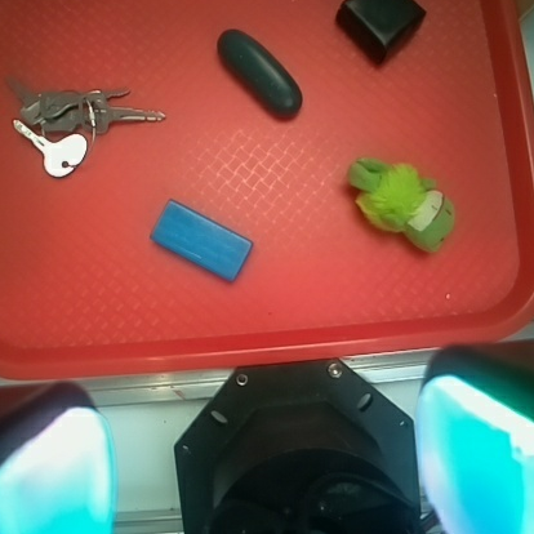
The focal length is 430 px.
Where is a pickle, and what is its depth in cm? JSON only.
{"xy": [259, 71], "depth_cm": 28.9}
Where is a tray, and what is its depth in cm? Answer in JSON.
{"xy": [302, 305], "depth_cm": 29.4}
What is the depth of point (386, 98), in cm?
30.4
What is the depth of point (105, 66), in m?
0.303
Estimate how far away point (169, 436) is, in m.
0.291
